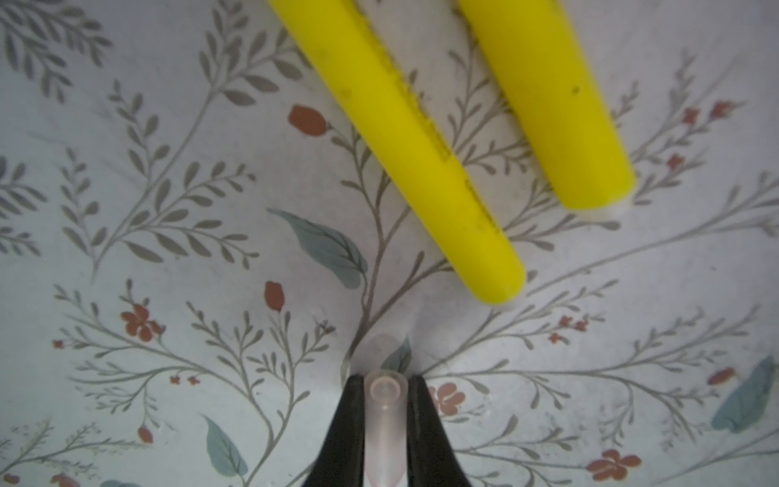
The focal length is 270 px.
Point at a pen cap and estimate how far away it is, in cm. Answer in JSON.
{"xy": [385, 382], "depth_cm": 8.7}
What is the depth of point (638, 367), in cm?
9.2
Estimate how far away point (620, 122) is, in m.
0.068
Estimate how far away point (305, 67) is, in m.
0.066
